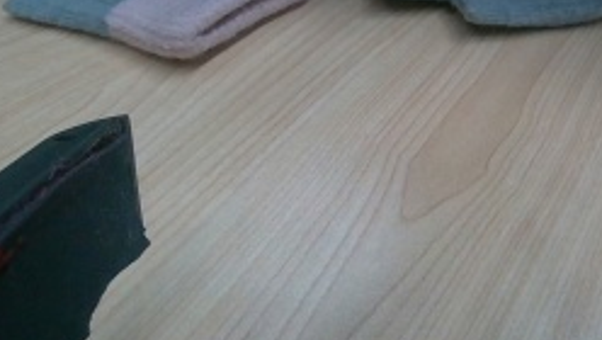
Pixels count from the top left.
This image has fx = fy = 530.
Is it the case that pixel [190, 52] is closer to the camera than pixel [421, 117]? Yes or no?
No.
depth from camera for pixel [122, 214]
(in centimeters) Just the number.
9.0
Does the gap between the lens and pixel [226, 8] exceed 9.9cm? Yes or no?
Yes.
